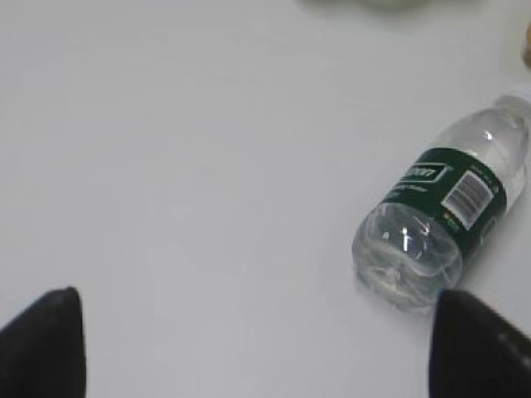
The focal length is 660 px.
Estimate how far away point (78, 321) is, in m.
0.12
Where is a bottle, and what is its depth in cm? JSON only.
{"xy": [415, 243], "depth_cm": 34.9}
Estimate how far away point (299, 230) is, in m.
0.42
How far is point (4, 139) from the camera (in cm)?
47.9
